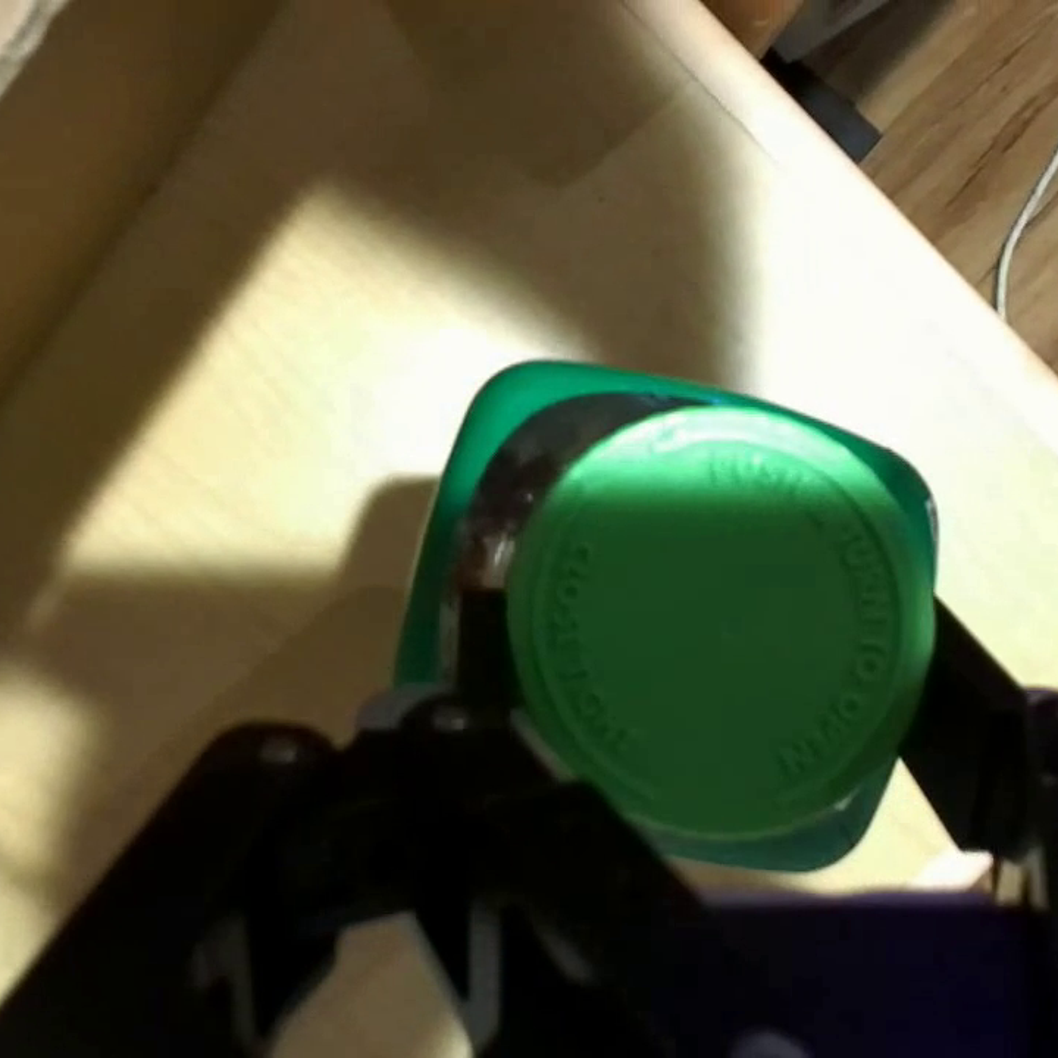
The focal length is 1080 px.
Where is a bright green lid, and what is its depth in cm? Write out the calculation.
Position in the image: (717, 578)
Endpoints: (720, 407), (720, 838)
Span in the image = 838 - 407 = 431 px
Actual span ~ 5.5 cm
Distance from the camera = focal length * actual span / span in the image = 1080 * 5.5 / 431 = 13.8 cm
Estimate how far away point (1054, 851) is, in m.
0.093
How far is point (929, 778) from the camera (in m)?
0.147
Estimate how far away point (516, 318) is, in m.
0.374
